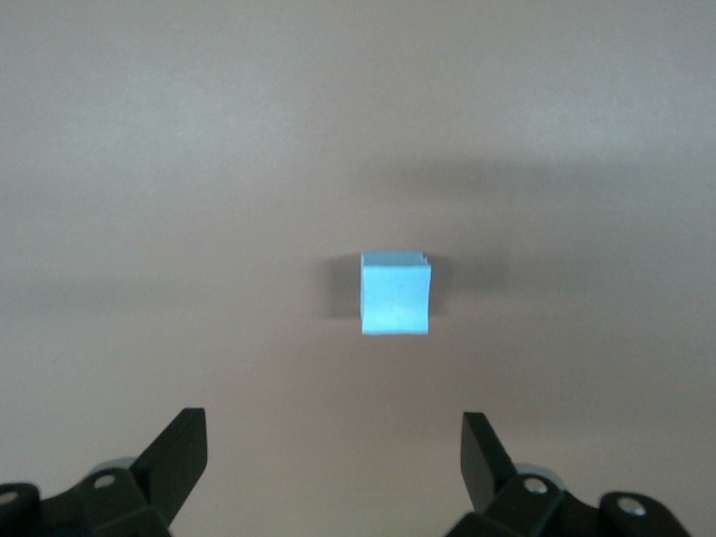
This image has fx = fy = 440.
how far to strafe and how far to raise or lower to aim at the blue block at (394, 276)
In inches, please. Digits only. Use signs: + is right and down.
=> [1.5, -1.6]
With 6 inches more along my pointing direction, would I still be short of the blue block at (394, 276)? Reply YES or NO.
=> YES
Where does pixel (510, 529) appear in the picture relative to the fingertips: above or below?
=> below
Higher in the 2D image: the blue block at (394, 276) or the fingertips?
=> the blue block at (394, 276)
